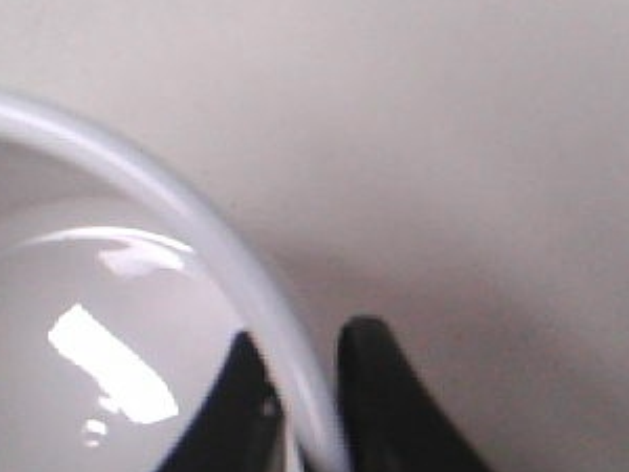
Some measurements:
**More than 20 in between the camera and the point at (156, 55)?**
no

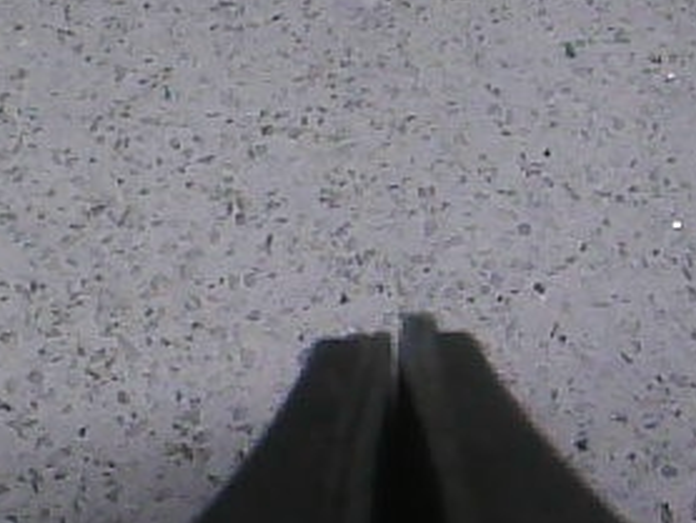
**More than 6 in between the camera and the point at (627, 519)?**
yes

